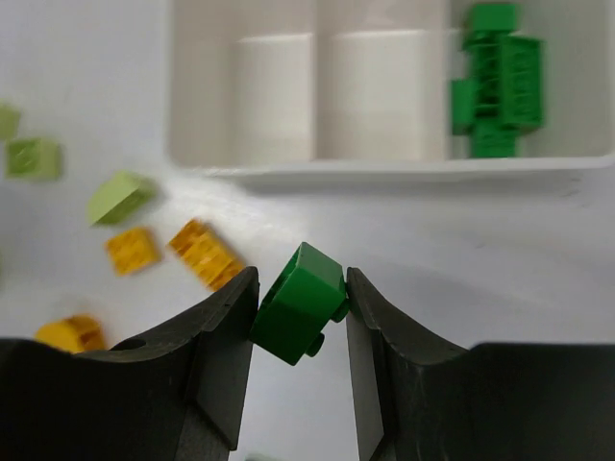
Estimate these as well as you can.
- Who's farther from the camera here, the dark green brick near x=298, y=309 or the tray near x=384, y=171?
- My answer is the tray.
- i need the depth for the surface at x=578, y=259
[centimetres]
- The depth is 29.2 centimeters.
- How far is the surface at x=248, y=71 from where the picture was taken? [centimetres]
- 31.6 centimeters or so.
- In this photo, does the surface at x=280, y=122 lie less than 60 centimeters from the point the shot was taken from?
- yes
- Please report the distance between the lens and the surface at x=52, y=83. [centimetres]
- Roughly 33.1 centimeters from the viewpoint.
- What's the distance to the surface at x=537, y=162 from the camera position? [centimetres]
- 20.8 centimeters, roughly.
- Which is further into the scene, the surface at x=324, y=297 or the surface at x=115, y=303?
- The surface at x=115, y=303, I'd say.
